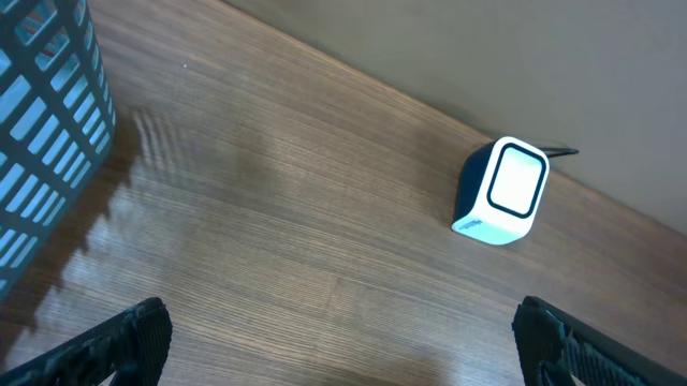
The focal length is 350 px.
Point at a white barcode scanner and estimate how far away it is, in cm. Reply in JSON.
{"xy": [505, 175], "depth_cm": 42.6}
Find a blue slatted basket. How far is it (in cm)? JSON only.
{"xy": [56, 101], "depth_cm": 22.0}
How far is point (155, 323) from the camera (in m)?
0.088
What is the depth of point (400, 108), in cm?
49.9
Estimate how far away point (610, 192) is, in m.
0.581
